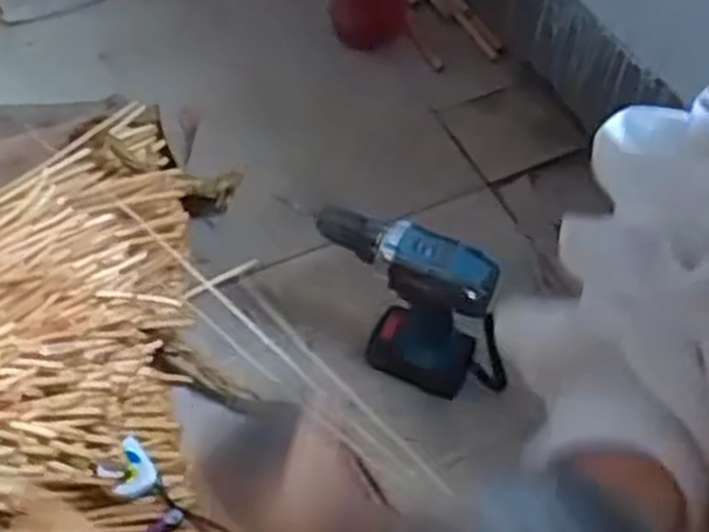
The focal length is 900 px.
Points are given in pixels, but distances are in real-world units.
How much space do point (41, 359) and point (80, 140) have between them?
34.4 centimetres

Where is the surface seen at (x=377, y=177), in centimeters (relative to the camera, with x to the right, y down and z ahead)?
(3.5, -14.3, 143.3)

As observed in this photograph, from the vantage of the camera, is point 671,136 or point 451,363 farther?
point 451,363

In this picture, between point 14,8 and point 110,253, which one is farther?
point 14,8

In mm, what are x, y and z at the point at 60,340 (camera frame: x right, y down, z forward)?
(-272, 68, 824)

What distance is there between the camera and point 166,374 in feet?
3.429

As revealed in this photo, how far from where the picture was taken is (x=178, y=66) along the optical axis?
4.719 feet

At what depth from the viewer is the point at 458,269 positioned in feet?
2.953

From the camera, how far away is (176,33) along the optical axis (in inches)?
56.31

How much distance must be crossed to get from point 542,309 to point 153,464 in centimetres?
61.1

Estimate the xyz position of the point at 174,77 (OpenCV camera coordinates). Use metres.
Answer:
(-0.299, -0.311, 1.447)

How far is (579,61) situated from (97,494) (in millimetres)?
816

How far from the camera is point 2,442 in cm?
78.9

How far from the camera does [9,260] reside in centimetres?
87.1

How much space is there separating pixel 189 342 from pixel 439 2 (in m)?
0.745

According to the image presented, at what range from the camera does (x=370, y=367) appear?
3.495ft

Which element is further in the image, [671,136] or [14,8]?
[14,8]

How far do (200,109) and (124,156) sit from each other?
43.5 cm

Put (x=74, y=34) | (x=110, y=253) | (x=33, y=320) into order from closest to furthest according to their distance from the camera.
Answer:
(x=33, y=320) → (x=110, y=253) → (x=74, y=34)

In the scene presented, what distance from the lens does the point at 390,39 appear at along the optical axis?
4.509 feet

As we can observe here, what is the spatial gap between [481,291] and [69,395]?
1.317ft

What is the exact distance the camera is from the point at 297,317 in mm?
1104

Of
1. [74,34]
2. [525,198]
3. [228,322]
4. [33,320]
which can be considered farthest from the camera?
[74,34]
